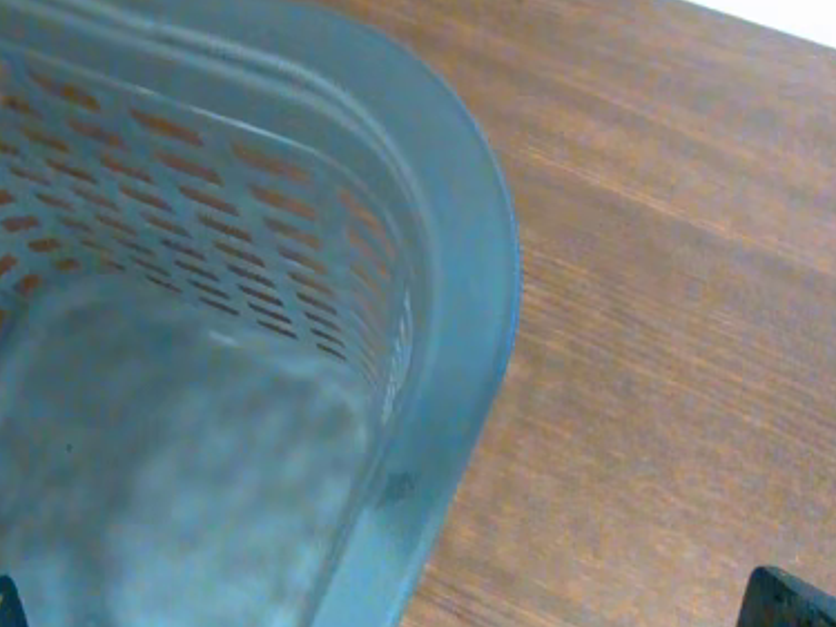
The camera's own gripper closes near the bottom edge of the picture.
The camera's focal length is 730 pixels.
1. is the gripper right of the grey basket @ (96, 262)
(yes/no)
yes
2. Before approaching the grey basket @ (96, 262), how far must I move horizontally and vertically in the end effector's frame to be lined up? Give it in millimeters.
left: 167, down: 62
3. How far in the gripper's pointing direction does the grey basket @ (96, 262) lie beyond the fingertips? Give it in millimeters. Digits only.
326
